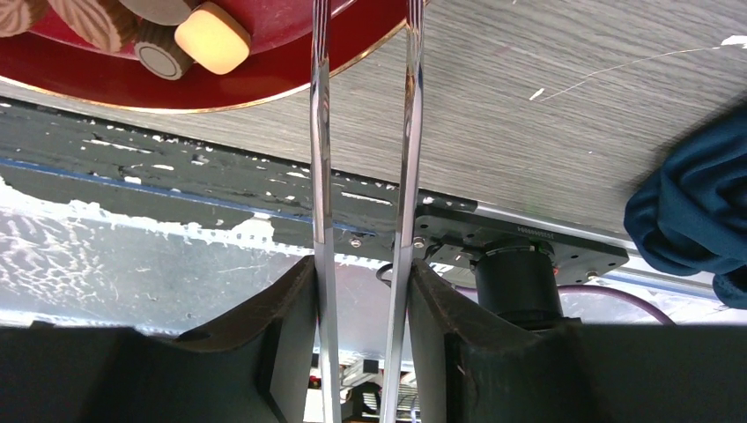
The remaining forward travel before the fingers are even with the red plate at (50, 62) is 0.087 meters.
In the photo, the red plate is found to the left of the gripper.
